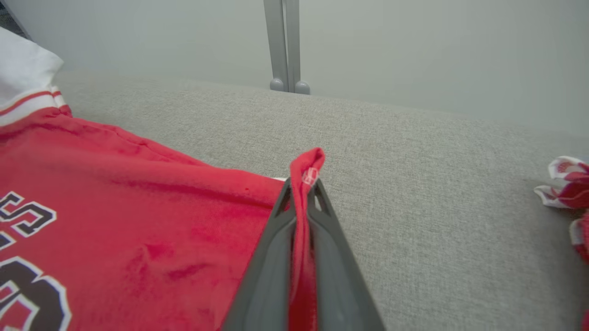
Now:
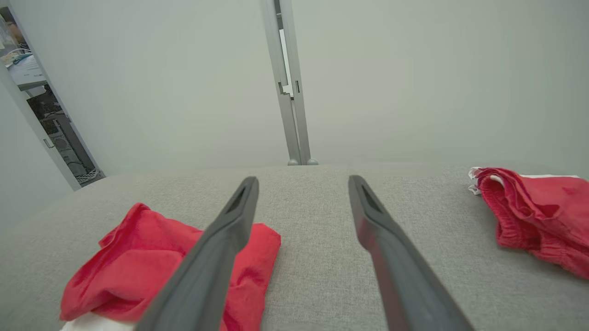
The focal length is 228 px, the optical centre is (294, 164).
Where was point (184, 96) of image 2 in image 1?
out of view
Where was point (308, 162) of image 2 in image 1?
[297, 84]
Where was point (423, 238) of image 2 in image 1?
[436, 298]
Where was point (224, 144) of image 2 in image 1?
[187, 44]
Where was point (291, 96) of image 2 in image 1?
out of view
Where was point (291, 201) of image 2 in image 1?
[221, 160]
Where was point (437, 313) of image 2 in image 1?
on the gripper
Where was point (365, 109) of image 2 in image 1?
[389, 16]
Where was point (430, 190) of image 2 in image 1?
[467, 178]
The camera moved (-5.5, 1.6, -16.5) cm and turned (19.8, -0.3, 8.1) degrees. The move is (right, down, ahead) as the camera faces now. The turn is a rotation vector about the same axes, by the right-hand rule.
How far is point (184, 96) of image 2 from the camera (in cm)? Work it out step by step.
Same point in image 1: out of view, so can't triangulate
Estimated depth ≈ 79.4 cm
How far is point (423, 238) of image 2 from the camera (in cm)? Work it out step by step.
Same point in image 1: (436, 298)
Lens distortion: small
With the camera's turn undone = (436, 298) rotated by (-19.8, 0.3, -8.1) degrees = (514, 405)
Disparity in y = 405 − 238 = 167 px
Pixels from centre = 405 − 164 = 241 px
Depth = (focal length × move down − pixels from centre × move ahead) ÷ disparity = (228 × 1.6 − 241 × (-16.5)) ÷ 167 = (364.8 − (-3976.5)) ÷ 167 = 4341.3 ÷ 167 = 26.0 cm
